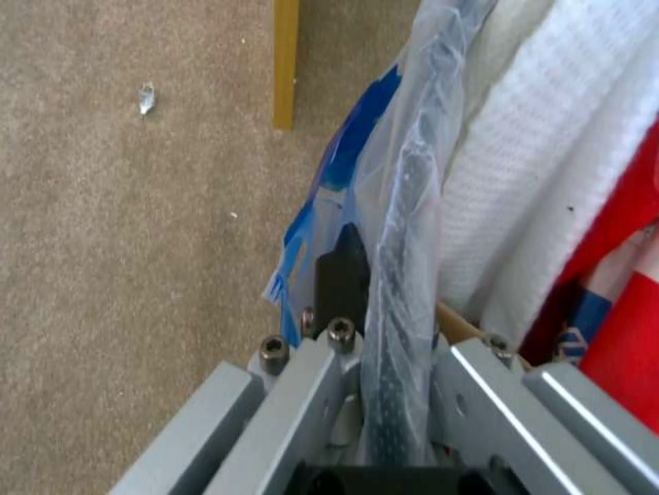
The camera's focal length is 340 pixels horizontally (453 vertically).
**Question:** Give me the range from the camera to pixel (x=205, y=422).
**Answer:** Roughly 7.1 centimeters from the viewpoint.

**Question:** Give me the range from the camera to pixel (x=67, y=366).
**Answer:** Roughly 34.5 centimeters from the viewpoint.

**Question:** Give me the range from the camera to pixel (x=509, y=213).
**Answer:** Roughly 12.6 centimeters from the viewpoint.

